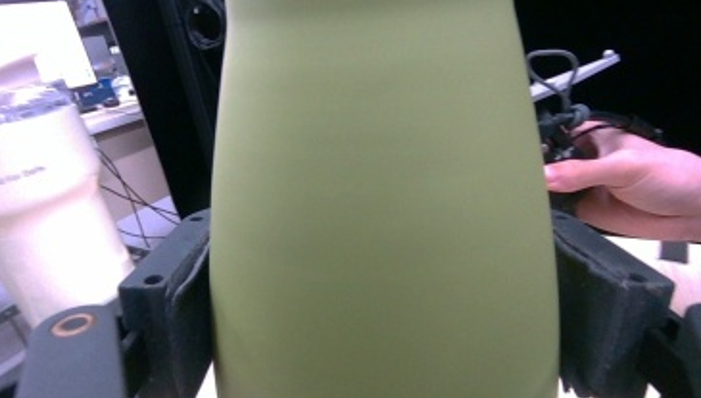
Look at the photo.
> Say which is more distant from the camera: the green bottle at <381, 200> or the surface at <141, 52>.
surface at <141, 52>
> The surface at <202, 116> is it farther from camera than the surface at <31, 104>?
yes
> Who's closer to the camera, the surface at <271, 300> or the surface at <605, 135>?
surface at <271, 300>
